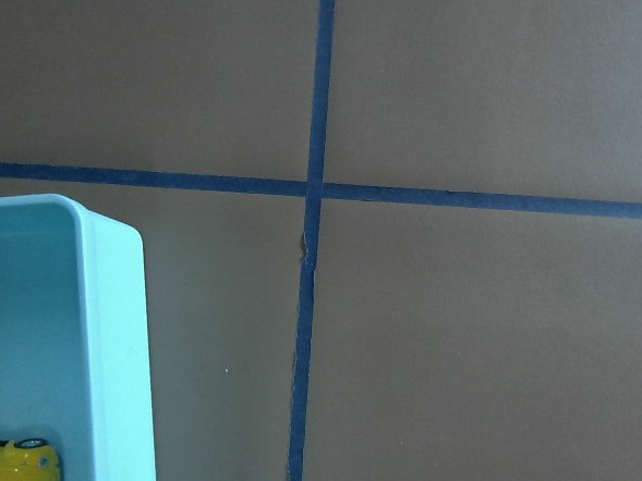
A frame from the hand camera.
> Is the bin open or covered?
Open at the top
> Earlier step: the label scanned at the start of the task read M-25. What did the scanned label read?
The scanned label read M-25.
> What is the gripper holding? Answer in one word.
Nothing
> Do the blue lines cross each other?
Yes, the two blue lines cross each other.
> What distance is the bin wall near (119, 344) from the camera at?
roughly 27.5 cm
